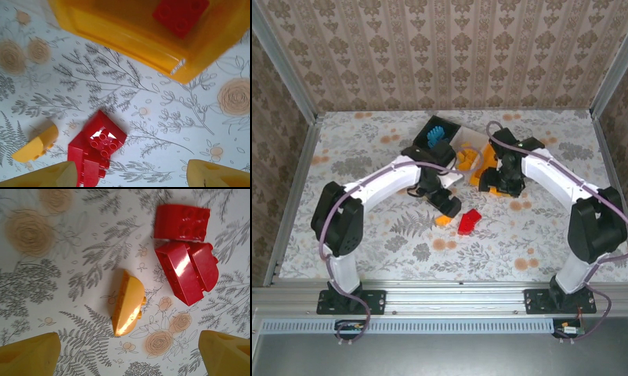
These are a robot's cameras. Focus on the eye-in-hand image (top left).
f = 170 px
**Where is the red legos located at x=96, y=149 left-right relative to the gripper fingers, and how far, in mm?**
40 mm to the left.

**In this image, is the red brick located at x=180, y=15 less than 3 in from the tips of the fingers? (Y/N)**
N.

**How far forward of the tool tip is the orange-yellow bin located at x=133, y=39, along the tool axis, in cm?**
Around 6.5 cm.

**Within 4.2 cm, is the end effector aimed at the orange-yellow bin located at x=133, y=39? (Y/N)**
N.

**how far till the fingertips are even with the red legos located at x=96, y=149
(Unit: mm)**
Around 90 mm.

